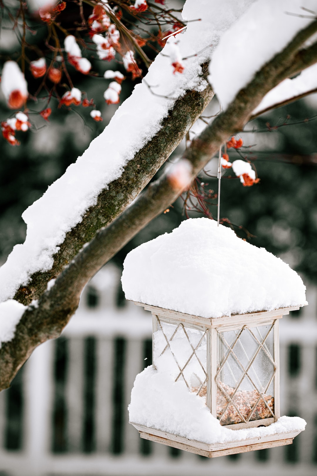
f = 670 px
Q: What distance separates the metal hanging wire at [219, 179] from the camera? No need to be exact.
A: 102 centimetres.
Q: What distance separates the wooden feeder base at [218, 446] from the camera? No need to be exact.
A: 90 centimetres.
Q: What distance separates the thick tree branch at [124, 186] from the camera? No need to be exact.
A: 106 centimetres.
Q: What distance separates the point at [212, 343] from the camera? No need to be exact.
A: 93 centimetres.
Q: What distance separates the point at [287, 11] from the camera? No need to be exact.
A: 75 centimetres.
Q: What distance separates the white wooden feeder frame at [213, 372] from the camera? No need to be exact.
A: 94 centimetres.
